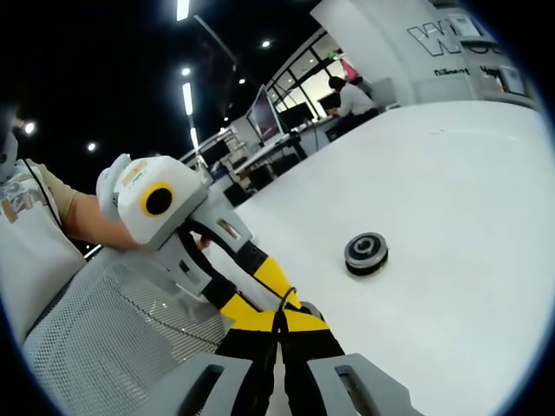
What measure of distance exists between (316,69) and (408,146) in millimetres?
3688

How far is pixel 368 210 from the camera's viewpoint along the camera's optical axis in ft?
0.746

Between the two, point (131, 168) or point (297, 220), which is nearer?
point (131, 168)

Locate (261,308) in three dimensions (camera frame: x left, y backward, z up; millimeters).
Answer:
(20, -185, -97)

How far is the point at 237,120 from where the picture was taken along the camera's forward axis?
4475mm

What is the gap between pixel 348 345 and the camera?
10.5 centimetres

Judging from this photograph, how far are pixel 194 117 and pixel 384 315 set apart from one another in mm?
4552

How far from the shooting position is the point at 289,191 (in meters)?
0.458

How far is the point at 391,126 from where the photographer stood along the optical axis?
0.508 meters

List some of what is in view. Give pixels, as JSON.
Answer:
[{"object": "rubber ring", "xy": [284, 302]}]

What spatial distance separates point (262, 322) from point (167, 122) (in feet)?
13.599

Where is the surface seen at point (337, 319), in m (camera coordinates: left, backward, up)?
(-0.048, -0.130, -0.082)

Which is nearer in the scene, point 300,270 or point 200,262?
point 200,262

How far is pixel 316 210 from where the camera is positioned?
30.3 cm

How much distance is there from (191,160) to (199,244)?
5.141m

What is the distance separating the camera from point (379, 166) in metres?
0.312

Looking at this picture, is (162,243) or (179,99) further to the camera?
(179,99)

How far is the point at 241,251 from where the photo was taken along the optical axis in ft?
0.472
